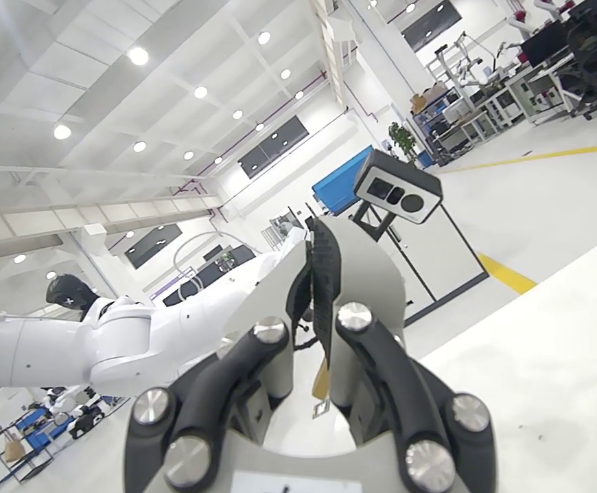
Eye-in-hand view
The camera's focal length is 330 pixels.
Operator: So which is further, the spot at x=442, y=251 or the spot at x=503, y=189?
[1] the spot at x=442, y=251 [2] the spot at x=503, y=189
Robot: 2
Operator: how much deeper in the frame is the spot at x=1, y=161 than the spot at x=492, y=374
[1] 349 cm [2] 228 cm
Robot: 1
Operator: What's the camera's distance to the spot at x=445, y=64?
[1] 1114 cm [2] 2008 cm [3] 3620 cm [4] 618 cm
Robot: 4
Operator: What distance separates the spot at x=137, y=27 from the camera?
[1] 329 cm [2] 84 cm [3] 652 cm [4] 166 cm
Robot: 1
